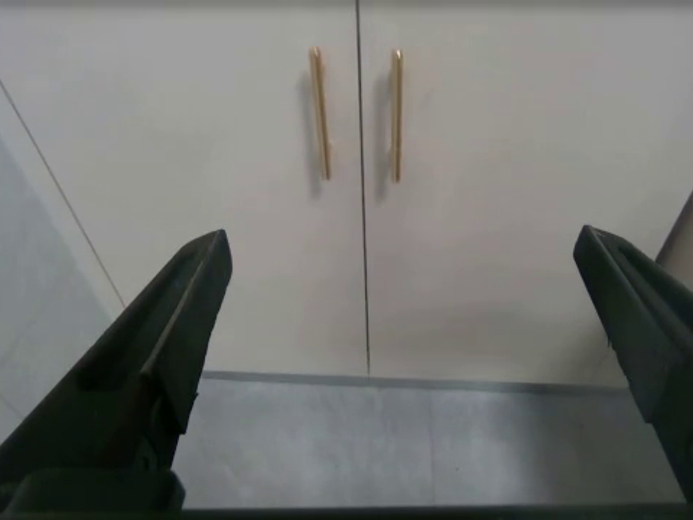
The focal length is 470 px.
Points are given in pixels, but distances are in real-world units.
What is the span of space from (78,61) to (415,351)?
0.657 metres

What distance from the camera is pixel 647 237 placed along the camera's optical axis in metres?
0.621

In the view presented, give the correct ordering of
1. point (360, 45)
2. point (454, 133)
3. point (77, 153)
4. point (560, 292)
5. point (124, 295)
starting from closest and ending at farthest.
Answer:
point (360, 45), point (454, 133), point (77, 153), point (560, 292), point (124, 295)

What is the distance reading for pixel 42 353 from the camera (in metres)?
0.697

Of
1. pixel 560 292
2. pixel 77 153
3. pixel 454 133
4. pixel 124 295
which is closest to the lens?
pixel 454 133

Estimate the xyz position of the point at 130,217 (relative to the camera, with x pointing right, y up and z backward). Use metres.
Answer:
(-0.305, 0.060, -0.682)

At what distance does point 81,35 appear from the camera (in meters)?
0.508

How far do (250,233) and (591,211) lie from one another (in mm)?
468

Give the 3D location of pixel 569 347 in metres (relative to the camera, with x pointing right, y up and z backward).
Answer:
(0.393, -0.154, -0.802)

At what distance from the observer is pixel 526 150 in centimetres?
55.1

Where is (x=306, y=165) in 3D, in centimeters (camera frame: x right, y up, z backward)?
(-4.9, 11.8, -59.5)

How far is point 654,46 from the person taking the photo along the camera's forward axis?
0.454m

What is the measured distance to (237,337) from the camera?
86.1 cm

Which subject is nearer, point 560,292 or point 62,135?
point 62,135

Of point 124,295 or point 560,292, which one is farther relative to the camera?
point 124,295

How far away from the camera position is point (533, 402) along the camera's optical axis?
96.9cm

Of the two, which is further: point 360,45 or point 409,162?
point 409,162

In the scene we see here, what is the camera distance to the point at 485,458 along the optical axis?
0.894 metres

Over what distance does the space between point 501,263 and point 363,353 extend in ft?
1.052

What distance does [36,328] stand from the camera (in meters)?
0.686

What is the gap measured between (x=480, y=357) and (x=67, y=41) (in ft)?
2.490

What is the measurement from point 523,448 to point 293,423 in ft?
1.535

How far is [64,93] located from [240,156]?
208mm
